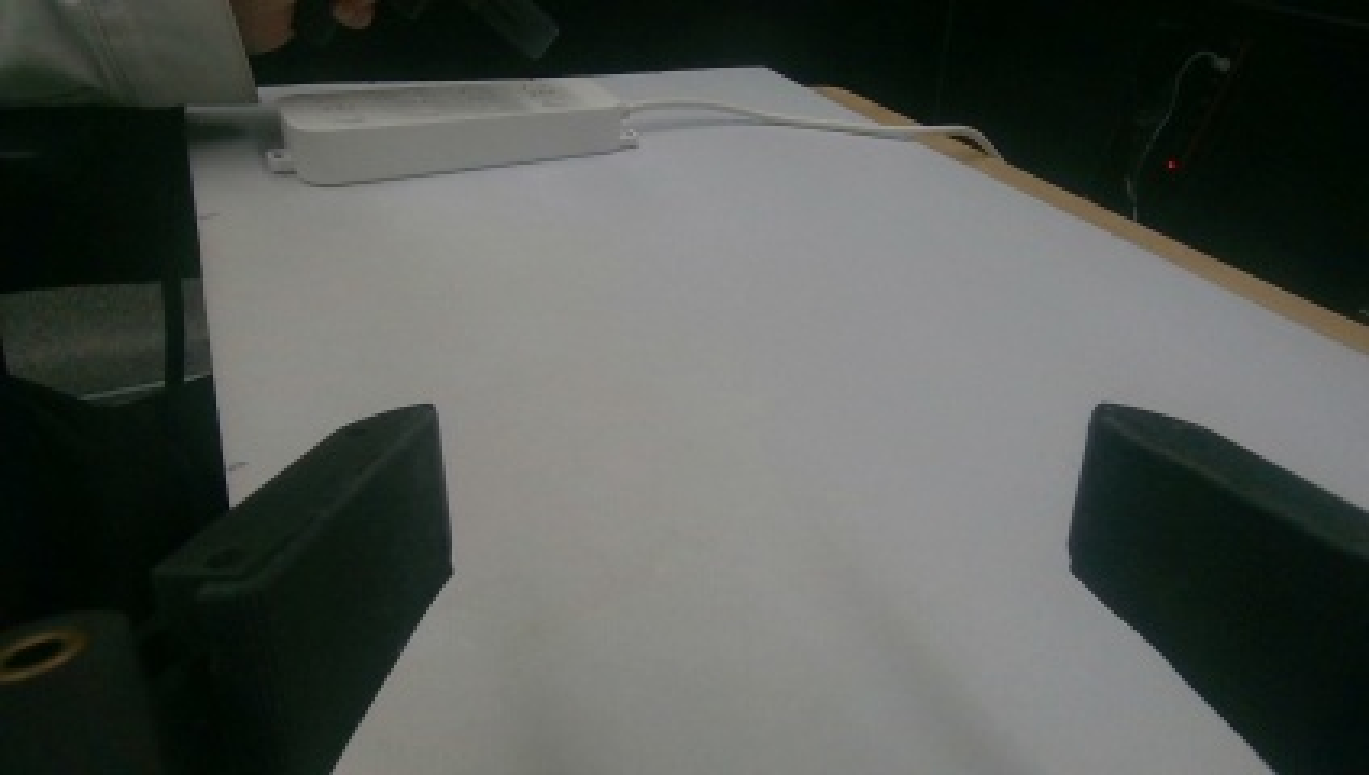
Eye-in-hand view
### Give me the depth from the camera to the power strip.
roughly 39.8cm

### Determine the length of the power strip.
roughly 20.5cm

